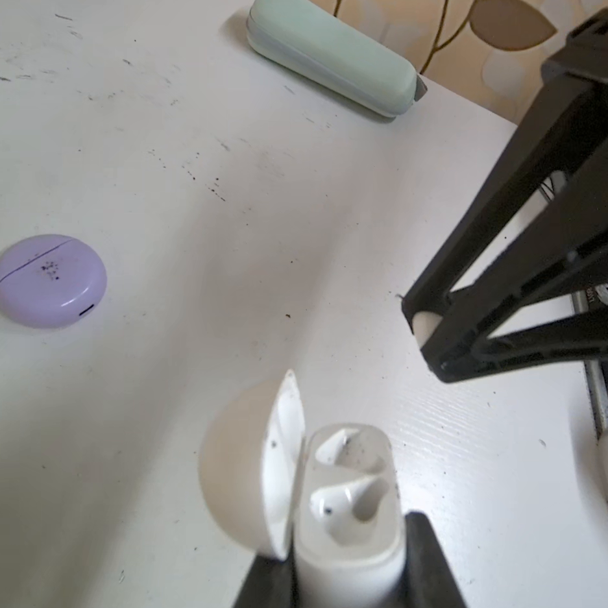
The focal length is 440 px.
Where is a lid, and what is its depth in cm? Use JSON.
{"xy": [250, 446], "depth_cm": 8.4}
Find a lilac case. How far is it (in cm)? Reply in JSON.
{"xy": [47, 281], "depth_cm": 21.7}
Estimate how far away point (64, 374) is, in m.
0.216
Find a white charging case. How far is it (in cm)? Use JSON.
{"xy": [294, 494], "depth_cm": 8.8}
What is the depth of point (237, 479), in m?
0.080
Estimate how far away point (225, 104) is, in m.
0.381
